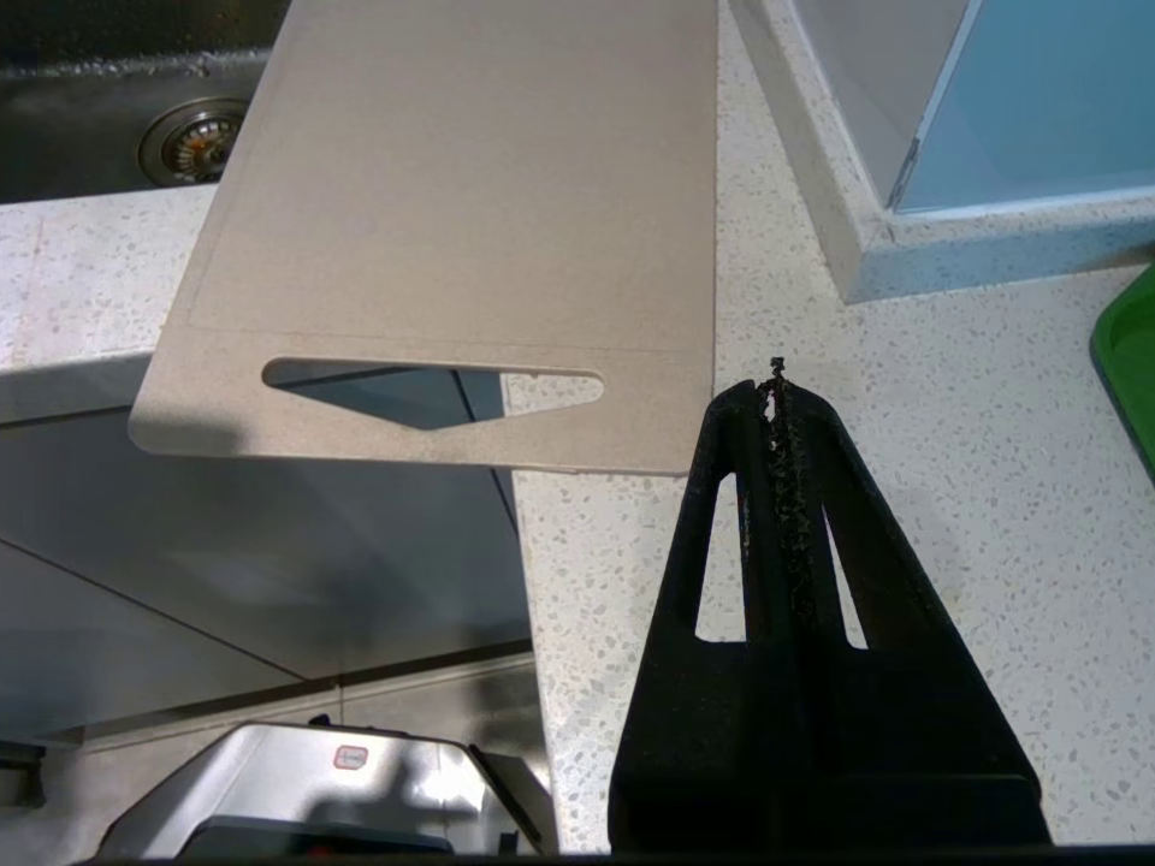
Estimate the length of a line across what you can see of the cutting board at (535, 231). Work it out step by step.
Real span ≈ 25.6 cm
Opposite edges: (207, 220), (713, 237)
Apparent span = sqrt((713 - 207)^2 + (237 - 220)^2) = 506 px
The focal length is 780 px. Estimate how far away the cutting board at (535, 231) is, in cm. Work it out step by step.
Distance = focal length * real span / apparent span = 780 * 25.6 / 506 = 39.5 cm
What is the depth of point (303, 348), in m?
0.359
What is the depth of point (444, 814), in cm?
77.2
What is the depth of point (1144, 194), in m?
0.402
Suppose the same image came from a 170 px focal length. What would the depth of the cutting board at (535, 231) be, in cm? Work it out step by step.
Distance = focal length * real span / apparent span = 170 * 25.6 / 506 = 8.6 cm
